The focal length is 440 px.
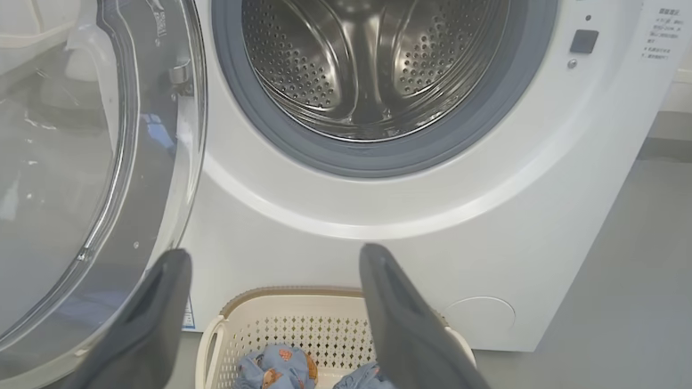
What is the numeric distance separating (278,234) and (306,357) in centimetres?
19.1

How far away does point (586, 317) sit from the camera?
2.545 feet

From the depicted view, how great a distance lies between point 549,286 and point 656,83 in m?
0.271

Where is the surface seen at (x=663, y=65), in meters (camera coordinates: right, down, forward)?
(0.297, -0.122, 0.444)

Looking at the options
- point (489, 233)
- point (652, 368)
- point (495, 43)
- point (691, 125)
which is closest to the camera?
point (495, 43)

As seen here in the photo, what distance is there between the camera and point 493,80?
1.534ft

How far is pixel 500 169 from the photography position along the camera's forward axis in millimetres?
519

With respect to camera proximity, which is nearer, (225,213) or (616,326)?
(225,213)

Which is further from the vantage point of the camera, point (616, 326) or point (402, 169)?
point (616, 326)

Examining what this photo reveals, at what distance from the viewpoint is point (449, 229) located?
21.42 inches

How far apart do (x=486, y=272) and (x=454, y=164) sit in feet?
0.517

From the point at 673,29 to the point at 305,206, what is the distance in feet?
1.306

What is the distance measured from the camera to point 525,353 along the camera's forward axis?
2.289 ft

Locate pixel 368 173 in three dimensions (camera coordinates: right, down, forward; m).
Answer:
(0.025, -0.025, 0.518)

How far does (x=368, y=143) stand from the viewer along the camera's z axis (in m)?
0.516

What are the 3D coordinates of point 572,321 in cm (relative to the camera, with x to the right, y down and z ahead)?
(36.0, 20.4, 76.4)

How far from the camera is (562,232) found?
553mm

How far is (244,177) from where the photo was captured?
1.657 ft

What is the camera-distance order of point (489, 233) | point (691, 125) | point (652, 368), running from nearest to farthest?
point (489, 233), point (652, 368), point (691, 125)

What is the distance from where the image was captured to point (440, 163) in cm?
51.8

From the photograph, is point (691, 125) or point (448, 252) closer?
point (448, 252)

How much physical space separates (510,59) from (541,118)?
0.077 meters

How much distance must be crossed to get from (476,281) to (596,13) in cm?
32.9
